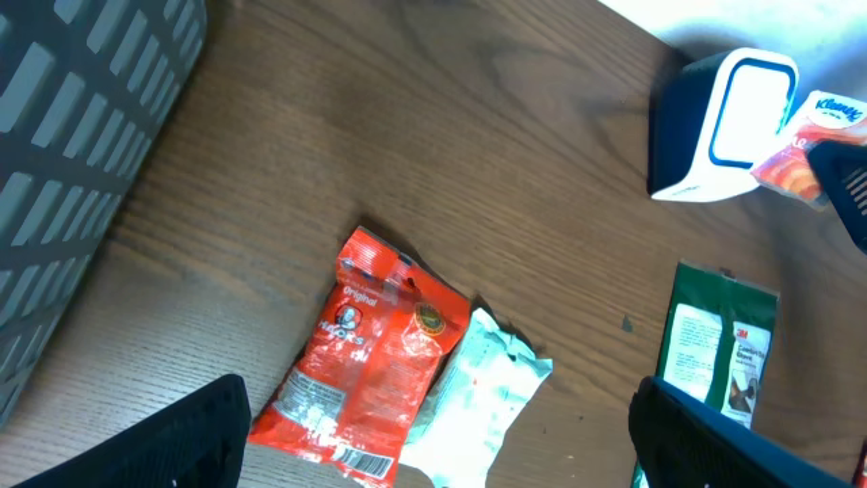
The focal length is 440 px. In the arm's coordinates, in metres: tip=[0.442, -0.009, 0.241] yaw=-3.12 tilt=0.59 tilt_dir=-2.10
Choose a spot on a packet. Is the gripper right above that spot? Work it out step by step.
Packet: at (339, 415)
Going straight down, the gripper lands at: (328, 305)
Error right in the image ≈ 0.008 m
Error up in the image ≈ -0.073 m
Image right, in the arm's axes = (cos(yaw), sin(yaw)) = (cos(-3.12), sin(-3.12)) = (-1.000, -0.022)
Image up, in the arm's axes = (-sin(yaw), cos(yaw)) = (0.022, -1.000)
Move = error right × image right + error up × image up = 0.008 × (-1.000, -0.022) + (-0.073) × (0.022, -1.000) = (-0.010, 0.073) m
New position = tip + move = (0.442, -0.009) + (-0.010, 0.073) = (0.432, 0.064) m
Length of the move = √((-0.010)² + 0.073²) = 0.074 m
Lined up (within 0.02 m)? 0.074 ≥ 0.02, so no
